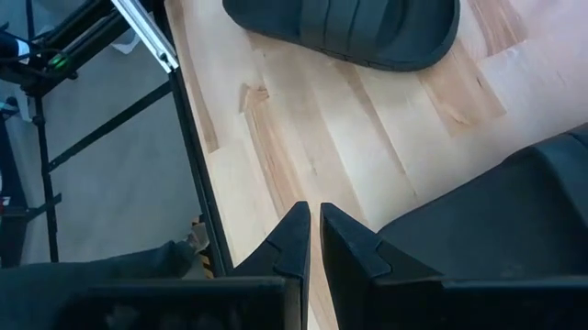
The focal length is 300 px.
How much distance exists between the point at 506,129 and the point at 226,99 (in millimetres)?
269

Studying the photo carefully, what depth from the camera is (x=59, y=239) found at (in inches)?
67.90

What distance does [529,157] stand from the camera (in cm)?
18.0

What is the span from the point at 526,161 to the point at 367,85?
13.9cm

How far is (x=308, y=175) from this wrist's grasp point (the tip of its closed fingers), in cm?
17.7

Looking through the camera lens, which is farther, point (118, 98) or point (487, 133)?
point (118, 98)

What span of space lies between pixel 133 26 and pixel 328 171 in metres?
0.299

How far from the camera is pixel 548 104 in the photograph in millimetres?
221

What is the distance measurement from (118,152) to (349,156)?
1.708m

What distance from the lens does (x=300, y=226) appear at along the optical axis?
83 millimetres

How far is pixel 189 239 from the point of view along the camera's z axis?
1.317 meters

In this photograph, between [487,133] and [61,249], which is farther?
[61,249]

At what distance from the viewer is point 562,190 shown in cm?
16.2

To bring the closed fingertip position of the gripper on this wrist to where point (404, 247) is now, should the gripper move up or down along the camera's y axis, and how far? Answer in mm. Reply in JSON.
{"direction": "down", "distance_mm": 44}

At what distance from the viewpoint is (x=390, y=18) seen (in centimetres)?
24.2

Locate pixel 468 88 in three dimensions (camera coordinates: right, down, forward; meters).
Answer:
(0.144, -0.062, 0.244)

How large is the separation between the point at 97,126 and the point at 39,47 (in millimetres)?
1511

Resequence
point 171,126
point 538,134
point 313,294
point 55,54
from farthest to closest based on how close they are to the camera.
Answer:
point 171,126
point 55,54
point 313,294
point 538,134

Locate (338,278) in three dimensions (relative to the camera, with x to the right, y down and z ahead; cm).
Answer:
(1.2, 3.0, 8.0)

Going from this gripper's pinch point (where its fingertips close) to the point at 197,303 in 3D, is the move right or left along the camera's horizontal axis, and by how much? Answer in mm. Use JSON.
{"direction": "left", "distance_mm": 22}

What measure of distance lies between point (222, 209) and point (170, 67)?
7.94 inches

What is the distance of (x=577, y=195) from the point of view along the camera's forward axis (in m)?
0.157

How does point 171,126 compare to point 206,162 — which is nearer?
point 206,162

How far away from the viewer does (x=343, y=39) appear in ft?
0.784

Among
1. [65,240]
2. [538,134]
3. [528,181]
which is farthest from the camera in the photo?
[65,240]

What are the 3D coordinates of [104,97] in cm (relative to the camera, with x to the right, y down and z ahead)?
(-114.1, -40.3, 179.6)

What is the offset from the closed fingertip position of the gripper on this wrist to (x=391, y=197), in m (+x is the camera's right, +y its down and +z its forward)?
(0.074, 0.010, 0.144)
